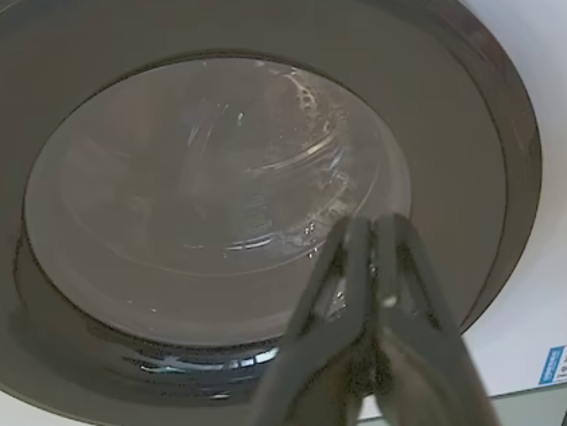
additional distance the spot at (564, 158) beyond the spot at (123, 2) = 0.156 metres
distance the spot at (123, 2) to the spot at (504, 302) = 0.459 metres
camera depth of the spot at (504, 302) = 0.650 metres
